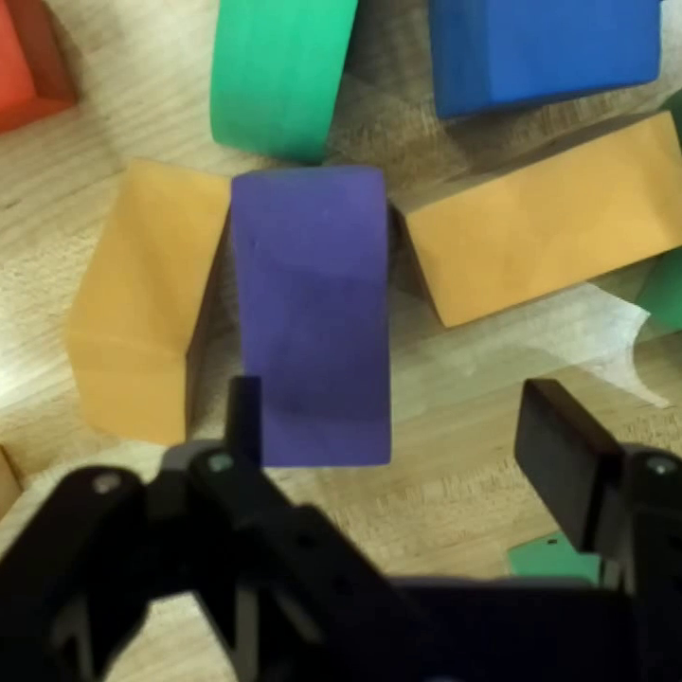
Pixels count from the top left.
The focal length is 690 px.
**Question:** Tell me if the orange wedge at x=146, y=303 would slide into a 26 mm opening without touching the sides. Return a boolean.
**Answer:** False

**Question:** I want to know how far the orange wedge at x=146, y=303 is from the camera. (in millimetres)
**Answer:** 216 mm.

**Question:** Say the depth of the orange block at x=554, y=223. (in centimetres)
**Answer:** 20.1 cm.

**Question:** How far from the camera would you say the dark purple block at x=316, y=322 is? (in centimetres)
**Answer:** 18.3 cm.

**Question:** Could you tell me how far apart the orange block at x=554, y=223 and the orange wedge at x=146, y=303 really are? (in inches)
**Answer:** 4.9 in.

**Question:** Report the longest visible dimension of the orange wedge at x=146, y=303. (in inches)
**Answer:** 3.9 in.

